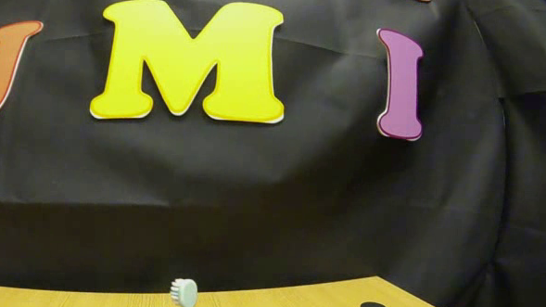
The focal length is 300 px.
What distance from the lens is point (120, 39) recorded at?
45.3cm

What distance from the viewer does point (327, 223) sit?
0.565m

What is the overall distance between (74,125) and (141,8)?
29.2cm

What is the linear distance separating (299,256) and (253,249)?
101 millimetres

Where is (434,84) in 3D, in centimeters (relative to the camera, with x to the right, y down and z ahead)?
(42.3, -22.9, 67.7)

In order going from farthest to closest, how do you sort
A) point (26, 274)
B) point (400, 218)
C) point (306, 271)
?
point (400, 218)
point (306, 271)
point (26, 274)

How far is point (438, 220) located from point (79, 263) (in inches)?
30.69

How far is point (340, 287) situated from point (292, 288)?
0.110m

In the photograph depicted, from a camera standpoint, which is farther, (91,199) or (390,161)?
(390,161)

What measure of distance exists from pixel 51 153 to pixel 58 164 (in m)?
0.026

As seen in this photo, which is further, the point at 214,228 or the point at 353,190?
the point at 353,190

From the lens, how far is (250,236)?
1.645 ft

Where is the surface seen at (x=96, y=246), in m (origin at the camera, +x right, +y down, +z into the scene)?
(-0.286, 0.161, 0.397)

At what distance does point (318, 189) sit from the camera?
1.818 ft

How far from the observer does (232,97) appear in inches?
20.04

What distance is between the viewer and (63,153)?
0.391m

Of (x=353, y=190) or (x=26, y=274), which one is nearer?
(x=26, y=274)

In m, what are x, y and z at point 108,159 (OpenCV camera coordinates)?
(-0.255, 0.001, 0.419)

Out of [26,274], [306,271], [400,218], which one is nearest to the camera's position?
[26,274]

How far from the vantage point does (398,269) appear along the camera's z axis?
0.627 m

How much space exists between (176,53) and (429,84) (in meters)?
0.585

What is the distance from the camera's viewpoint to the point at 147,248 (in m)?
0.432

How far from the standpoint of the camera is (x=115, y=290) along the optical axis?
15.96 inches
